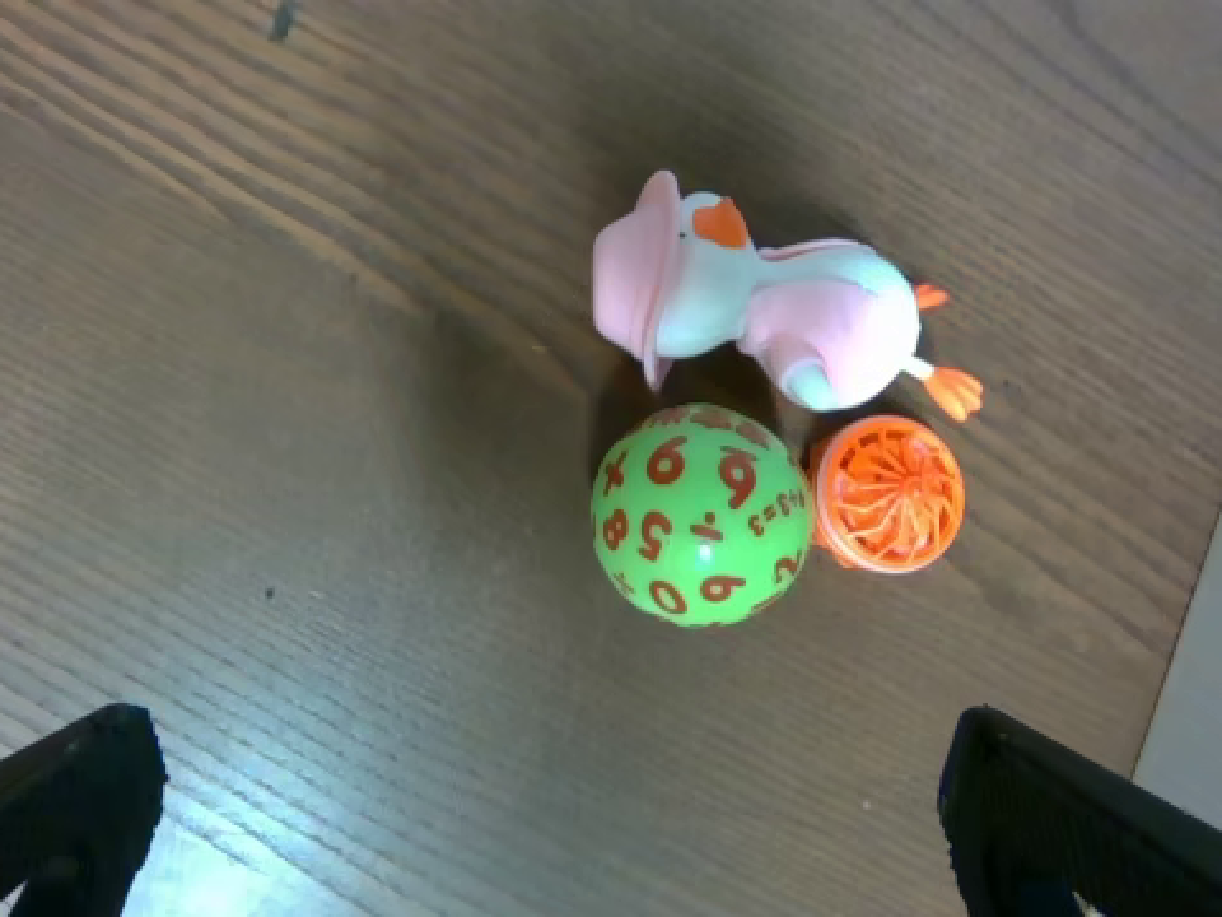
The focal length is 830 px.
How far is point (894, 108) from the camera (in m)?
0.316
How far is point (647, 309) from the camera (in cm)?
25.5
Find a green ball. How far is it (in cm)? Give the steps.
Position in the image: (703, 510)
Edge pixels: (591, 515), (810, 515)
Size in the image = 810 - 591 = 219 px
True size ≈ 6.2 cm
Distance from the camera = focal length * true size / size in the image = 830 * 6.2 / 219 = 23.5 cm
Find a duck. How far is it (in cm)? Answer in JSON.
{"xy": [813, 304], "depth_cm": 25.0}
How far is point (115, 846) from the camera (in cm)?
8.7
